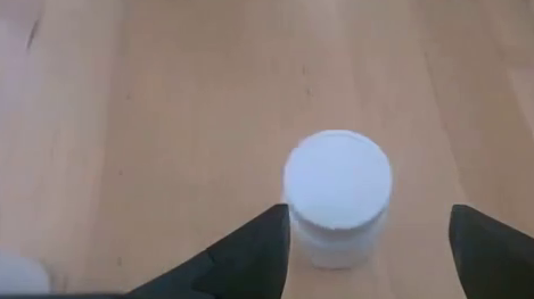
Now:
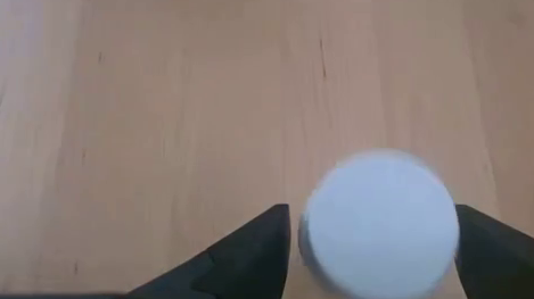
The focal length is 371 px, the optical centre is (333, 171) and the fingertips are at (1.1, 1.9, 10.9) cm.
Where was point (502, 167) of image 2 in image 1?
[463, 160]
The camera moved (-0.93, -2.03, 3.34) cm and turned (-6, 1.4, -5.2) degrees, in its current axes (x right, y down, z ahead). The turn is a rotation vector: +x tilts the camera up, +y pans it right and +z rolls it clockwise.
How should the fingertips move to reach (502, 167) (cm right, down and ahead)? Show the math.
Same point in image 1: (463, 160)
Lens distortion: small
With the camera's turn undone = (463, 160) rotated by (6, -1.4, 5.2) degrees = (456, 133)
Shift in x = 456 - 502 = -46 px
Pixels from centre = 456 - 333 = 123 px
Depth = (focal length · move right - pixels from centre · move ahead) / shift = (371 · (-0.93) - 123 · 3.34) / (-46) = (-345.03 - 410.82) / (-46) = -755.85 / (-46) = 16.4 cm
Right of the camera = (x - centre x) · depth / focal length = (502 - 333) · 16.4 / 371 = 7.5 cm
Down from the camera = (y - centre y) · depth / focal length = (167 - 171) · 16.4 / 371 = -0.2 cm
From the fingertips = (right, down, depth) - fingertips = (7.5, -0.2, 16.4) - (1.1, 1.9, 10.9) = (6.4, -2.1, 5.5) cm
Between the fingers? no
